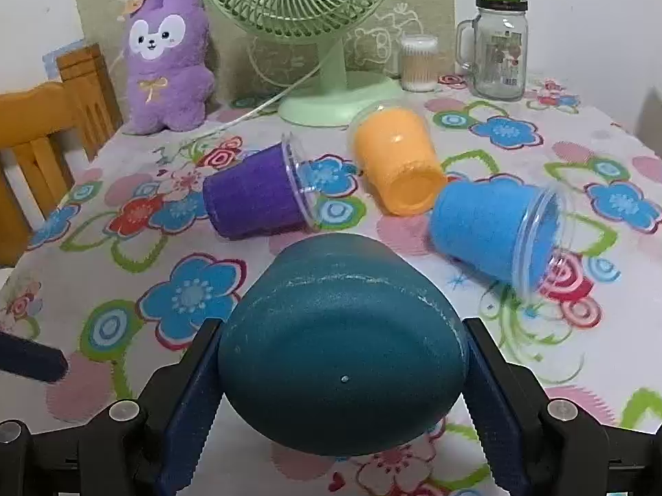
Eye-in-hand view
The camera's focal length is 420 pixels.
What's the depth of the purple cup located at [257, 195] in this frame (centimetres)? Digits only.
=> 30.4
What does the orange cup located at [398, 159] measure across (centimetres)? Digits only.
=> 6.4
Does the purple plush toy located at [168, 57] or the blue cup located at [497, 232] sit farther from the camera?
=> purple plush toy
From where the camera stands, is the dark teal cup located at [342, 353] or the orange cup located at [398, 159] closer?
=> dark teal cup
